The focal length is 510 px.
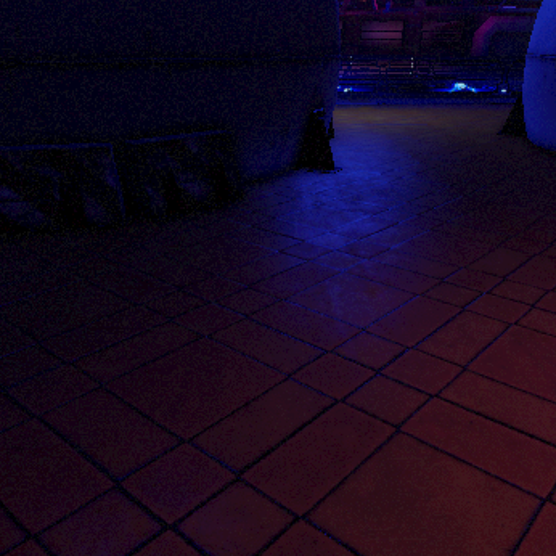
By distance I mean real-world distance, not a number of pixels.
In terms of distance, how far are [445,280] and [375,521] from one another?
3.13 metres

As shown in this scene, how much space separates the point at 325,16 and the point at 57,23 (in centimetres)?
409

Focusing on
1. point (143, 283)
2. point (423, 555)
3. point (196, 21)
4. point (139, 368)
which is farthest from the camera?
point (196, 21)

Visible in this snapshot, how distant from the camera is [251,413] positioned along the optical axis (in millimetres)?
3120

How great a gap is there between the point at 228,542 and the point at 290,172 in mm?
7848

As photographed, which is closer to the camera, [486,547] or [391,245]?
[486,547]

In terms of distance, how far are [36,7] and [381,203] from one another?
4835 millimetres

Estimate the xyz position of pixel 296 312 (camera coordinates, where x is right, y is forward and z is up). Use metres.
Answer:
(0.17, 4.40, -0.33)

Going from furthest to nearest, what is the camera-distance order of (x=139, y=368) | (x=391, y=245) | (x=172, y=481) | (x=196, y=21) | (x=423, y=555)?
(x=196, y=21), (x=391, y=245), (x=139, y=368), (x=172, y=481), (x=423, y=555)

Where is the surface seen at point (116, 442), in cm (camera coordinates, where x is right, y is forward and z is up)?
(-92, 292, -97)

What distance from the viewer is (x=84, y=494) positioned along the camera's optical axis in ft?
8.39

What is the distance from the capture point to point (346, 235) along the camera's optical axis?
6269 millimetres

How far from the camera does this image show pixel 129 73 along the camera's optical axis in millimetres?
7353

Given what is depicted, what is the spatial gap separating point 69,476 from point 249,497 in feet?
3.22

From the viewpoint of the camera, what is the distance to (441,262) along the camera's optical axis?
5.38m

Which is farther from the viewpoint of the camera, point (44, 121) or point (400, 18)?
point (400, 18)

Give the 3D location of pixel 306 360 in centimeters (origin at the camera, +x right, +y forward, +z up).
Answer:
(21, 368, -62)

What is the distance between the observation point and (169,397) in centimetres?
332

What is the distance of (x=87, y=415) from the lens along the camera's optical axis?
318 centimetres

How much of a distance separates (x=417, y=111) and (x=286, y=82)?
10.6m

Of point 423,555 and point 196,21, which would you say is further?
point 196,21

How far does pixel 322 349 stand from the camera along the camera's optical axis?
150 inches

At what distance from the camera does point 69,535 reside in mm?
2314
